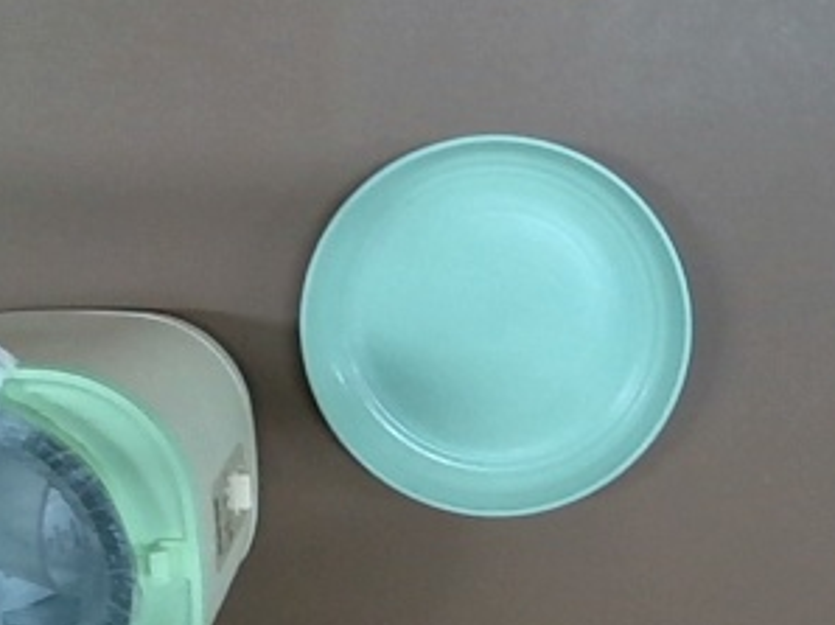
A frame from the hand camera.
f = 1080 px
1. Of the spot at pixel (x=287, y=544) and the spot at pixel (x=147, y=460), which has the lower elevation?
spot at pixel (x=287, y=544)
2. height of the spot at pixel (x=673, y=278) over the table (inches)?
0.8
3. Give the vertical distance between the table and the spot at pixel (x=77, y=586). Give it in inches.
6.7
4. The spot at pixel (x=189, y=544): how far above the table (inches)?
6.5
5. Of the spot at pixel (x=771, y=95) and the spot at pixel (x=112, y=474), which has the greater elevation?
spot at pixel (x=112, y=474)
